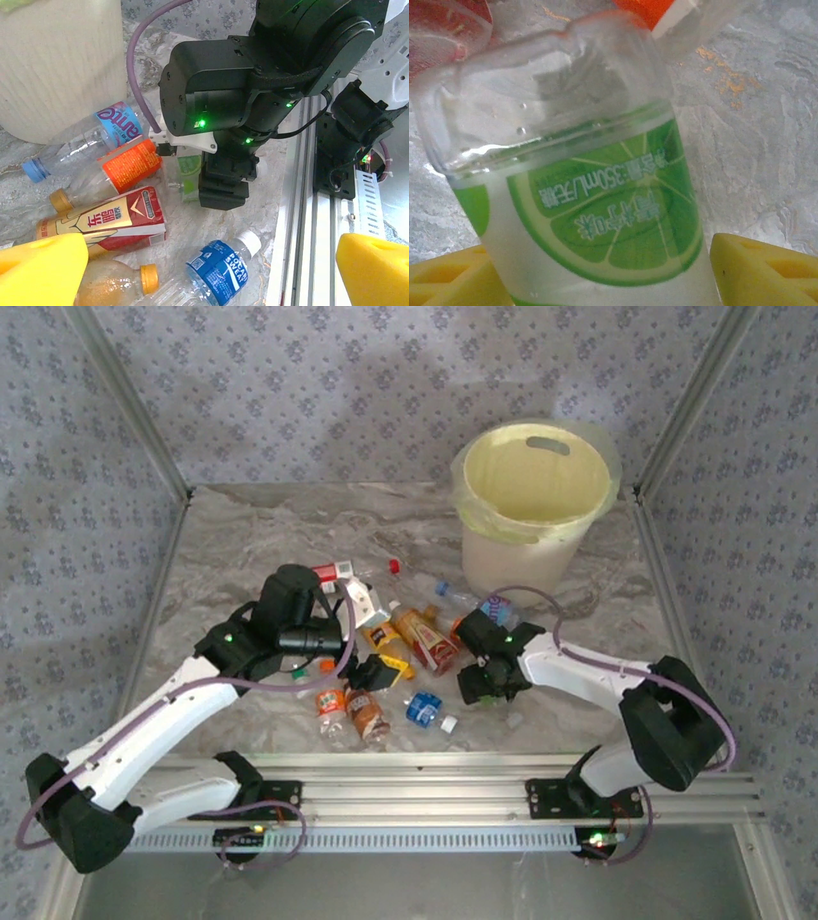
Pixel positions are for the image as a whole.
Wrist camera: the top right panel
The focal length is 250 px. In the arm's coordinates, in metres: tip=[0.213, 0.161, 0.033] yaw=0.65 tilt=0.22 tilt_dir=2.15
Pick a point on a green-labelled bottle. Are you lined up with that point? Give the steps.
Green-labelled bottle: at (600, 210)
Going straight down, the gripper lands at: (615, 219)
Offset right in the image ~ -0.003 m
Offset up in the image ~ 0.030 m
Image right, in the arm's axes = (cos(yaw), sin(yaw)) = (cos(0.65), sin(0.65)) = (0.796, 0.605)
Image up, in the arm's axes = (-sin(yaw), cos(yaw)) = (-0.605, 0.796)
Move = offset right * image right + offset up * image up = -0.003 * (0.796, 0.605) + 0.030 * (-0.605, 0.796) = (-0.021, 0.022) m
Target = tip + move = (0.213, 0.161) + (-0.021, 0.022) = (0.192, 0.183) m
Length of the move = sqrt((-0.021)**2 + 0.022**2) = 0.030 m
Lined up (within 0.02 m)? 0.030 >= 0.02, so no
